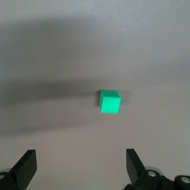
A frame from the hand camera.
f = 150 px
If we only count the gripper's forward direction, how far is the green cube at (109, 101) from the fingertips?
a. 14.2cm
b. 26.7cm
a. 14.2cm
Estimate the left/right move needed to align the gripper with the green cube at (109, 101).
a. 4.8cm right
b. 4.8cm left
a. 4.8cm right
